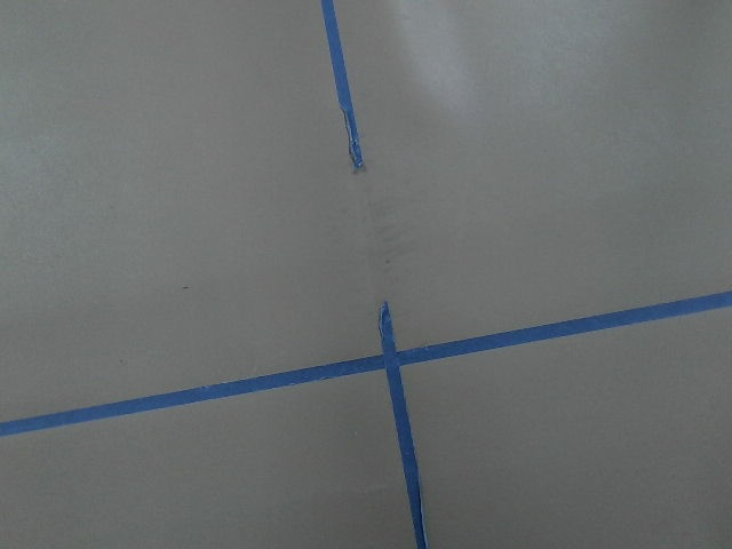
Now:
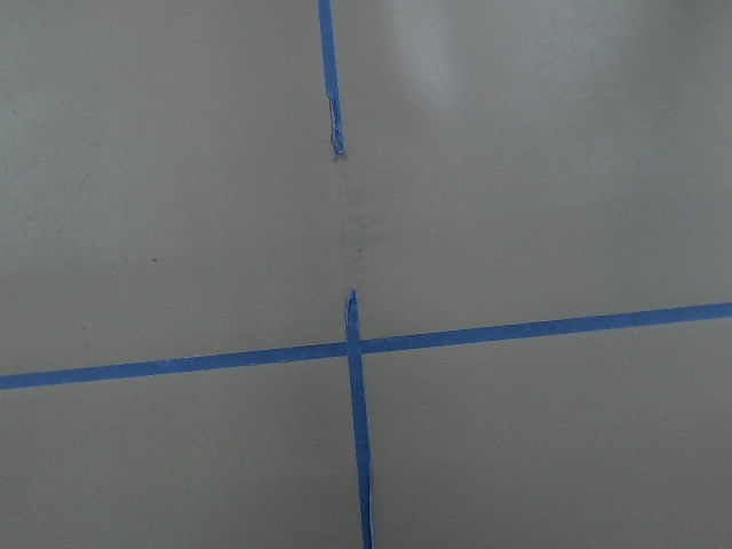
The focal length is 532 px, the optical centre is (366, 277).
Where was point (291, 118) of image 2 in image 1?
[307, 135]
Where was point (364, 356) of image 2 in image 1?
[402, 367]
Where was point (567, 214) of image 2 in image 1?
[594, 208]
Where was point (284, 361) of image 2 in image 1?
[323, 379]
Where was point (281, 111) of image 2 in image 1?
[297, 129]
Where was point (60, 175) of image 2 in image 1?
[84, 211]
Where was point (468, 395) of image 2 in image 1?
[510, 398]
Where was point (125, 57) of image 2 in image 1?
[137, 88]
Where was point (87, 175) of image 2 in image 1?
[111, 209]
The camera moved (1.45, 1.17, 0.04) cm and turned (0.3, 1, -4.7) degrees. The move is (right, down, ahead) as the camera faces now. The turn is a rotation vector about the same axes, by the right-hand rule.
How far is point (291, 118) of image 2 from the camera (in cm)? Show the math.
Match in image 1: (307, 135)
Lens distortion: small
Without the rotation = (307, 135) rotated by (-0.3, -1, 4.7) degrees = (309, 133)
Shift in x = 309 - 291 = 18 px
Pixels from centre = 309 - 366 = -57 px
Depth = (focal length × move right - pixels from centre × move ahead) / shift = (532 × 1.45 - (-57) × 0.04) / 18 = (771.4 - (-2.28)) / 18 = 773.68 / 18 = 43.0 cm
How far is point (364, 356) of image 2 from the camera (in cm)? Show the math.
Match in image 1: (402, 367)
Lens distortion: small
Without the rotation = (402, 367) rotated by (-0.3, -1, 4.7) degrees = (385, 372)
Shift in x = 385 - 364 = 21 px
Pixels from centre = 385 - 366 = 19 px
Depth = (focal length × move right - pixels from centre × move ahead) / shift = (532 × 1.45 - 19 × 0.04) / 21 = (771.4 - 0.76) / 21 = 770.64 / 21 = 36.7 cm
